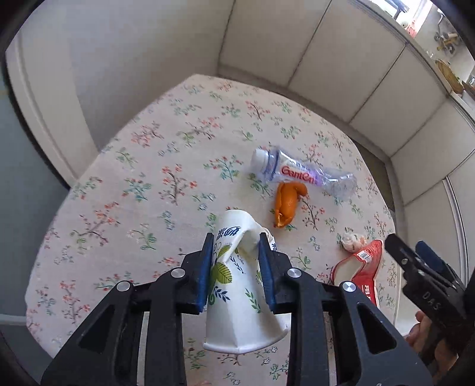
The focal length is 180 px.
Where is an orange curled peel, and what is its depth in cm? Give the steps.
Location: (287, 194)
Edges: (275, 197), (296, 208)
Span in pixels = sqrt((296 - 275)^2 + (208 - 197)^2) = 24 px
Physical span: about 3.1 cm
Depth = focal length * physical span / span in pixels = 180 * 3.1 / 24 = 23.2 cm
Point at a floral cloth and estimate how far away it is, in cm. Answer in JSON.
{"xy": [144, 207], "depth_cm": 20.5}
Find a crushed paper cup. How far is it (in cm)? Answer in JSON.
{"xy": [241, 324], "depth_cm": 7.0}
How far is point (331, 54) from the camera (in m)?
0.578
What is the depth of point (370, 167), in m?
0.849
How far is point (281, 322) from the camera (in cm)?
7.9
